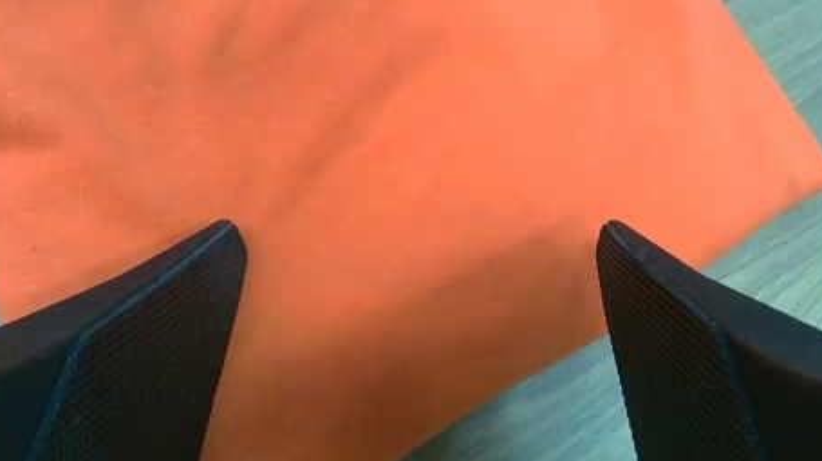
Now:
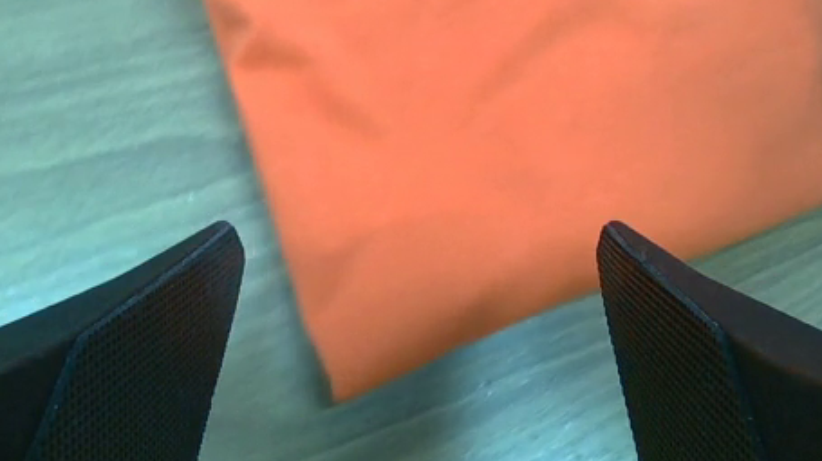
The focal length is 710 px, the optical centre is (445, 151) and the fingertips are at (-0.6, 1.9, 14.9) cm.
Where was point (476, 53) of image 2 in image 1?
[303, 109]
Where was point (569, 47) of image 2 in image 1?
[424, 95]
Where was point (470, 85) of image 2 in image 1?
[300, 152]
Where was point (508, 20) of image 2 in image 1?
[341, 66]
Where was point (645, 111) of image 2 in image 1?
[527, 163]
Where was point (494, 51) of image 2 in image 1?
[327, 106]
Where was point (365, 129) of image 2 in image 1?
[158, 221]
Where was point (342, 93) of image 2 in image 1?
[118, 177]
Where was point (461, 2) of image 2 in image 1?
[276, 47]
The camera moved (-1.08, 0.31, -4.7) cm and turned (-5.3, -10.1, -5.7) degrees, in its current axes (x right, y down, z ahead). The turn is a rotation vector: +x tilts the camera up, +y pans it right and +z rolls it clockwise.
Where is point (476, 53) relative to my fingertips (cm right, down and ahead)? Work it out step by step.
In image 1: (303, 109)
Lens distortion: small
With the camera's turn undone = (303, 109) rotated by (5.3, 10.1, 5.7) degrees = (437, 36)
Disparity in x = 437 - 476 = -39 px
Pixels from centre = 437 - 445 = -8 px
Depth = (focal length * move right - pixels from centre * move ahead) / disparity = (710 * (-1.08) - (-8) * (-4.7)) / (-39) = (-766.8 - 37.6) / (-39) = -804.4 / (-39) = 20.6 cm
Right of the camera = (x - centre x) * depth / focal length = (476 - 445) * 20.6 / 710 = 0.9 cm
Down from the camera = (y - centre y) * depth / focal length = (53 - 151) * 20.6 / 710 = -2.8 cm
From the fingertips = (right, down, depth) - fingertips = (0.9, -2.8, 20.6) - (-0.6, 1.9, 14.9) = (1.5, -4.7, 5.7) cm
Is that point where the fingertips would close? no
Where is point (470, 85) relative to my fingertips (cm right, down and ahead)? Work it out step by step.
In image 1: (300, 152)
Lens distortion: small
With the camera's turn undone = (300, 152) rotated by (5.3, 10.1, 5.7) degrees = (430, 79)
Disparity in x = 430 - 470 = -40 px
Pixels from centre = 430 - 445 = -15 px
Depth = (focal length * move right - pixels from centre * move ahead) / disparity = (710 * (-1.08) - (-15) * (-4.7)) / (-40) = (-766.8 - 70.5) / (-40) = -837.3 / (-40) = 20.9 cm
Right of the camera = (x - centre x) * depth / focal length = (470 - 445) * 20.9 / 710 = 0.7 cm
Down from the camera = (y - centre y) * depth / focal length = (85 - 151) * 20.9 / 710 = -1.9 cm
From the fingertips = (right, down, depth) - fingertips = (0.7, -1.9, 20.9) - (-0.6, 1.9, 14.9) = (1.3, -3.8, 6.0) cm
Is that point where the fingertips would close? no
